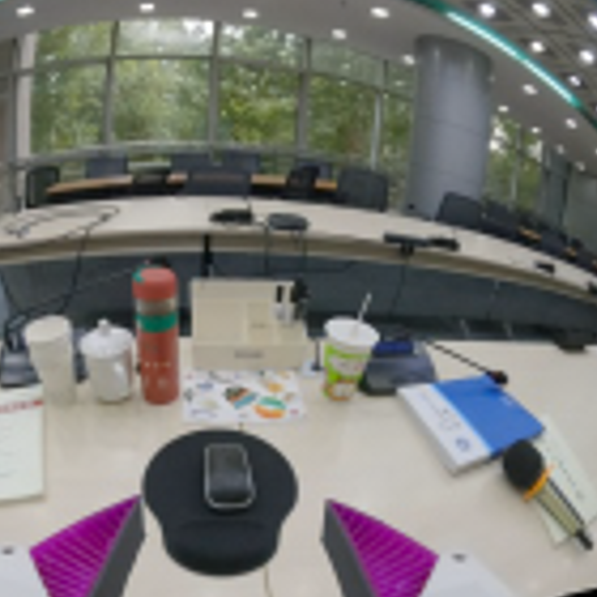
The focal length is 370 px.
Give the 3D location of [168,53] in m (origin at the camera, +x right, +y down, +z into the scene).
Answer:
(-1.504, -3.416, 3.968)

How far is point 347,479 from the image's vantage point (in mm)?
493

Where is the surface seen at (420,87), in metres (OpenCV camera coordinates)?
(1.538, -2.565, 3.720)

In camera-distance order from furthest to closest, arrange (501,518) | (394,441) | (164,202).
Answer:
(164,202), (394,441), (501,518)

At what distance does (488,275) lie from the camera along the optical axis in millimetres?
2143

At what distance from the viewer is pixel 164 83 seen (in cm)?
416.3

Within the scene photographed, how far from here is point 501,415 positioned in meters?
0.643

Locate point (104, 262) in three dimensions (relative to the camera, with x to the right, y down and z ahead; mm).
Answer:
(-988, -222, 1753)

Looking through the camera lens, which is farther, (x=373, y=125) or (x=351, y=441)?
(x=373, y=125)

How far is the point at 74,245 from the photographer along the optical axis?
1520 millimetres

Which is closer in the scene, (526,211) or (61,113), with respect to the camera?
(61,113)

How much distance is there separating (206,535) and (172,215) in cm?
175.0

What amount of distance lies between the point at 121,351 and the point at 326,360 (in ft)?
1.103

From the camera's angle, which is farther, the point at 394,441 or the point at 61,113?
the point at 61,113

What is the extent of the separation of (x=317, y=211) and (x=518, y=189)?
486.5 centimetres

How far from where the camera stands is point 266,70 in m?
4.491

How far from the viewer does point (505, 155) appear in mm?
4986

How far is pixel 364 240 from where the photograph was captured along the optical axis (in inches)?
73.35

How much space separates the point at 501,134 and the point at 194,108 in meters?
4.604

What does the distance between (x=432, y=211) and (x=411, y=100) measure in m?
2.394

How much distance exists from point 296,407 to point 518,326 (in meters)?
3.266

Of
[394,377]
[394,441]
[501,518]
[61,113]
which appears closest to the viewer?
[501,518]

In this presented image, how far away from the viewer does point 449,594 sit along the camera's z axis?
7.1 cm
